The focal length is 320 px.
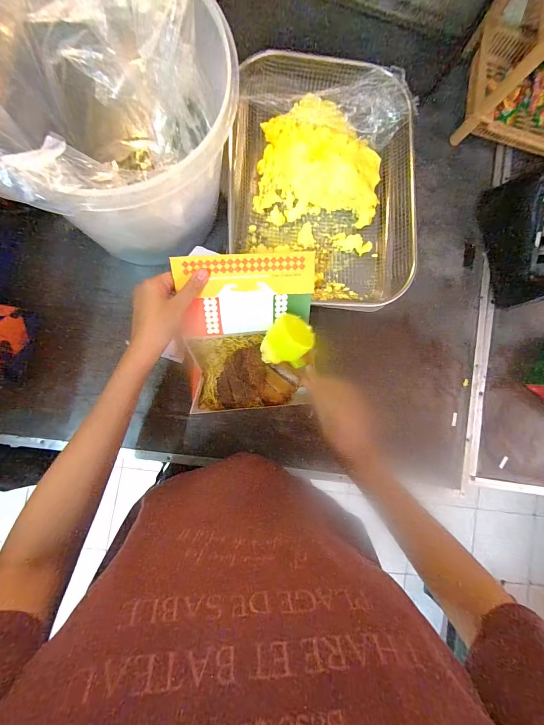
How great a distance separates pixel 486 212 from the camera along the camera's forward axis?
555 mm

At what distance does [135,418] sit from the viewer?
0.482m

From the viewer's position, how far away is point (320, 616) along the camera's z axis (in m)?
0.197

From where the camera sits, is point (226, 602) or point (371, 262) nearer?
point (226, 602)

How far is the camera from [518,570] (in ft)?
4.841

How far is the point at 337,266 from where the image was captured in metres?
0.531

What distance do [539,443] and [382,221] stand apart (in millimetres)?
464

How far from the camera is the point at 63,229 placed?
467mm

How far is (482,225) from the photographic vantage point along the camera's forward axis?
560 mm

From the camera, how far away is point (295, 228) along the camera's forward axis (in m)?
0.528

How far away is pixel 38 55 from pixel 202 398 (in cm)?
42.5

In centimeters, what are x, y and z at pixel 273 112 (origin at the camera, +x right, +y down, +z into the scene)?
(0.3, -39.2, 50.9)

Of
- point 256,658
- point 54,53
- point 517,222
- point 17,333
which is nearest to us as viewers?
point 256,658

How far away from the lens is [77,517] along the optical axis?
299 mm

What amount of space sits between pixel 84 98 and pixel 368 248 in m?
0.438

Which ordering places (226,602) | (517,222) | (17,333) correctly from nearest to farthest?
(226,602), (17,333), (517,222)

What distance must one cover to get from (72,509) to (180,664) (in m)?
0.190

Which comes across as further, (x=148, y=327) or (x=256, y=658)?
(x=148, y=327)

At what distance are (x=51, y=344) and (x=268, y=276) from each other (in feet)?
1.095

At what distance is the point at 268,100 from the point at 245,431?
51.3 cm

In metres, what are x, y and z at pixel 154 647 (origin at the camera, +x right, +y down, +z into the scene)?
(-0.061, 0.149, 0.169)

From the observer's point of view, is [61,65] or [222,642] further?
[61,65]

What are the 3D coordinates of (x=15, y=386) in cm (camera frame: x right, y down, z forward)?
(-34.6, 3.3, 43.6)
